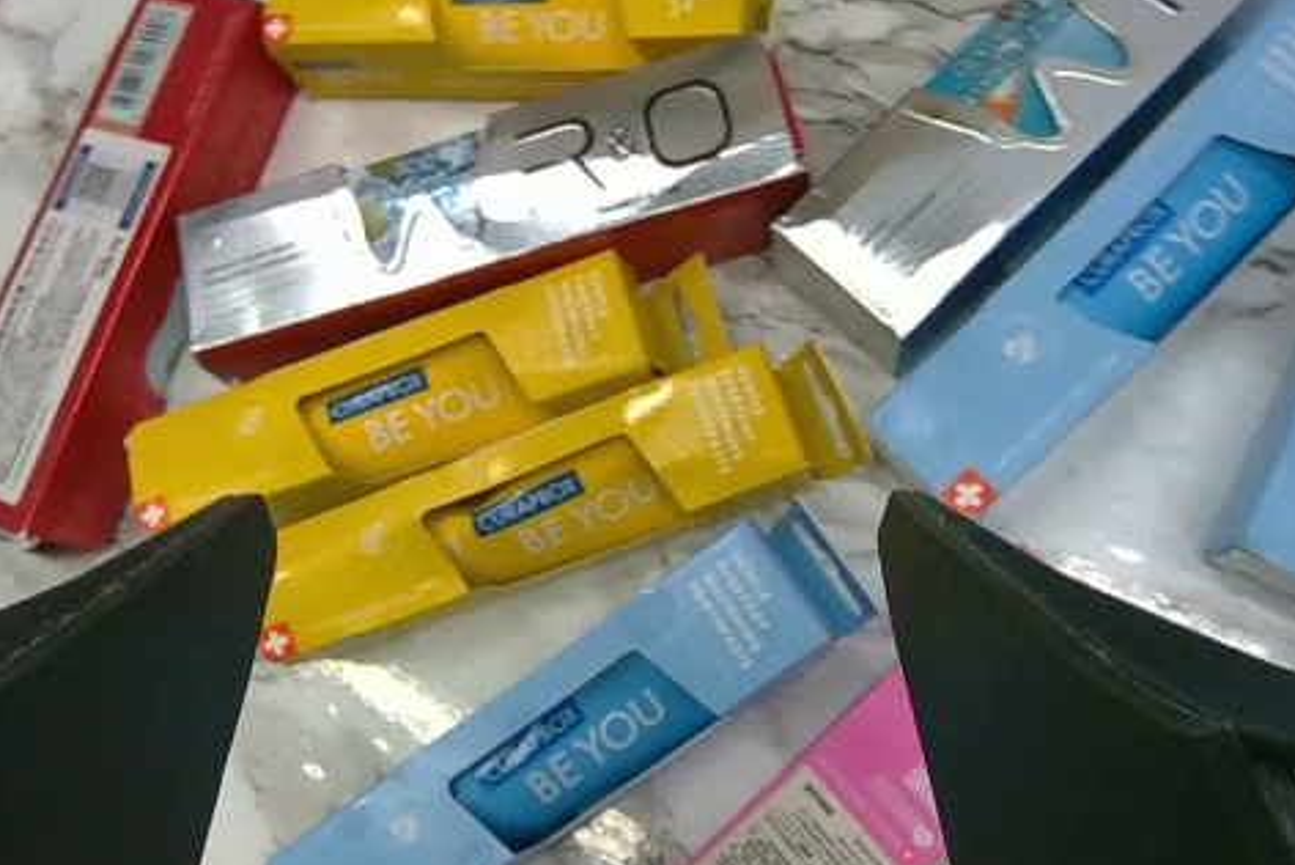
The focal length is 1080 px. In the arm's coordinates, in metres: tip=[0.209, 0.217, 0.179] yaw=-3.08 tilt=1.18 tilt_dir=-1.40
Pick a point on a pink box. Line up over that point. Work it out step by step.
Pink box: at (840, 833)
Going straight down, the gripper lands at: (719, 607)
Offset right in the image ≈ 0.027 m
Offset up in the image ≈ -0.053 m
Image right, in the arm's axes = (cos(yaw), sin(yaw)) = (cos(-3.08), sin(-3.08)) = (-0.998, -0.062)
Image up, in the arm's axes = (-sin(yaw), cos(yaw)) = (0.062, -0.998)
Move = offset right * image right + offset up * image up = 0.027 * (-0.998, -0.062) + (-0.053) * (0.062, -0.998) = (-0.030, 0.051) m
New position = tip + move = (0.209, 0.217) + (-0.030, 0.051) = (0.179, 0.268) m
Distance to move = sqrt((-0.030)^2 + 0.051^2) = 0.059 m
Lined up before the move (within 0.02 m)? 0.059 >= 0.02, so no
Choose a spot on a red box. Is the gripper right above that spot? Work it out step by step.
Red box: at (187, 105)
Going straight down, the gripper lands at: (719, 607)
Offset right in the image ≈ -0.163 m
Offset up in the image ≈ 0.161 m
Image right, in the arm's axes = (cos(yaw), sin(yaw)) = (cos(-3.08), sin(-3.08)) = (-0.998, -0.062)
Image up, in the arm's axes = (-sin(yaw), cos(yaw)) = (0.062, -0.998)
Move = offset right * image right + offset up * image up = -0.163 * (-0.998, -0.062) + 0.161 * (0.062, -0.998) = (0.173, -0.151) m
New position = tip + move = (0.209, 0.217) + (0.173, -0.151) = (0.382, 0.066) m
Distance to move = sqrt(0.173^2 + (-0.151)^2) = 0.230 m
Lined up (within 0.02 m)? 0.230 >= 0.02, so no
